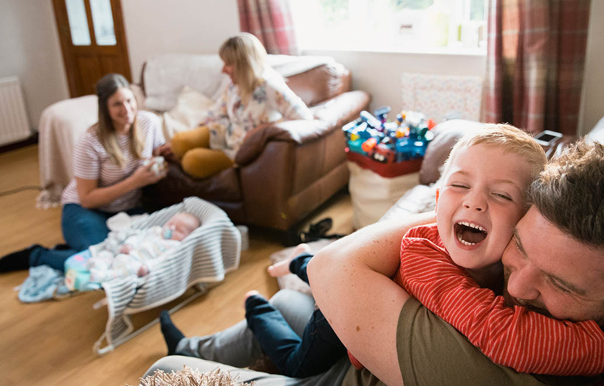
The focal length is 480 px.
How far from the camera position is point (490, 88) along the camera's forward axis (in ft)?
8.94

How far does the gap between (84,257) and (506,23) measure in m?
2.43

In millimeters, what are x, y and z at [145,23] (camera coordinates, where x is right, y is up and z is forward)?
(-1469, 1592, 4473)

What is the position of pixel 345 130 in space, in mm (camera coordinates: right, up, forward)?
(236, 339, 2590)

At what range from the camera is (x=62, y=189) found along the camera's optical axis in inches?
136

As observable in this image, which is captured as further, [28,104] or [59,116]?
[28,104]

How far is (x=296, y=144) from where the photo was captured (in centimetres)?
246

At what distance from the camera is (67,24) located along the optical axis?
506 cm

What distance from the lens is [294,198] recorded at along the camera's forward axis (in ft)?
8.60

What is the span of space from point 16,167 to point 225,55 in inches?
103

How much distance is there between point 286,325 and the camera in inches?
55.3

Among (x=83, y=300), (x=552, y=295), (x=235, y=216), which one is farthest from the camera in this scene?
(x=235, y=216)

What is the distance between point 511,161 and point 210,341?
1.13 meters

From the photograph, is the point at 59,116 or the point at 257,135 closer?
the point at 257,135

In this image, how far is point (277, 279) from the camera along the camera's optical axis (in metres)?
2.31

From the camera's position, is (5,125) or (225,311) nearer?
(225,311)

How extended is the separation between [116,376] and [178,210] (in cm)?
87

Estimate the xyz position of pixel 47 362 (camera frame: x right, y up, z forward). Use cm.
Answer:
(-100, -66, 186)

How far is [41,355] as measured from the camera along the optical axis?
1902 millimetres

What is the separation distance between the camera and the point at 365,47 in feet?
11.4

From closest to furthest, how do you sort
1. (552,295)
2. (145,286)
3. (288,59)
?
(552,295)
(145,286)
(288,59)

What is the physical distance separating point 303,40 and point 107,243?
227cm

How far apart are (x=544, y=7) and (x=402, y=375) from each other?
2.31m
